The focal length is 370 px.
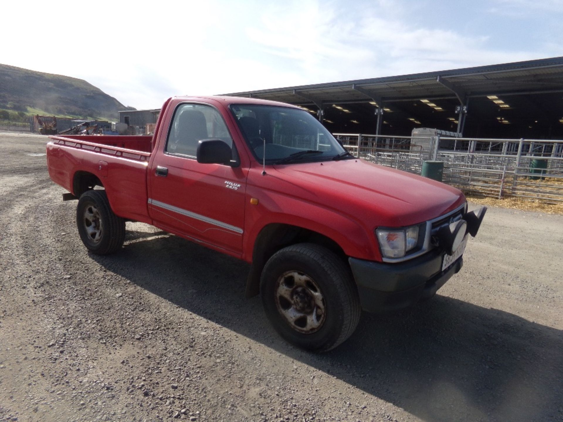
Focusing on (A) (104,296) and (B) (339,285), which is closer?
(B) (339,285)

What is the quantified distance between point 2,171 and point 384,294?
534 inches

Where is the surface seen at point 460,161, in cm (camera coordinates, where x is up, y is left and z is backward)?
(191, -699, -1460)

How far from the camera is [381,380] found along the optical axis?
2.74 metres

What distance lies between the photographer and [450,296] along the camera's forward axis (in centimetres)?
413

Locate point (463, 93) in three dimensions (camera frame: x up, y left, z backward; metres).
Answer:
(7.59, -11.79, -24.27)

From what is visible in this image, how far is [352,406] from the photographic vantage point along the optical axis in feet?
8.11

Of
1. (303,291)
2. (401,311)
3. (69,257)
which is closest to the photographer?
(303,291)

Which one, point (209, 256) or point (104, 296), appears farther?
point (209, 256)

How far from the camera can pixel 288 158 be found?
3.44 meters

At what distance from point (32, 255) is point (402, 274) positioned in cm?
453

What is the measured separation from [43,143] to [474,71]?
96.6ft

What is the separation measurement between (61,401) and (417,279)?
8.14ft

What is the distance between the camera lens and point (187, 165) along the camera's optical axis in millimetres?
3646

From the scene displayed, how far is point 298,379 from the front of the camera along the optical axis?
2.71 m

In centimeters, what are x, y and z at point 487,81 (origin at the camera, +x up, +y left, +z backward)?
(741, -1174, -2134)

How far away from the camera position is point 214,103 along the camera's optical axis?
12.1 feet

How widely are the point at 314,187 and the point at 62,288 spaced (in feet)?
9.52

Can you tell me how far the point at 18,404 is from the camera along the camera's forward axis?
7.63 ft

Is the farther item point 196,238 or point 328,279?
point 196,238

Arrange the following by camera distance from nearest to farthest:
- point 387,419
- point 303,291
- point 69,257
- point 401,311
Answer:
point 387,419
point 303,291
point 401,311
point 69,257

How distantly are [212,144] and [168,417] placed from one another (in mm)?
1994

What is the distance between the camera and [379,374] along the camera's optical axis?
9.19 feet
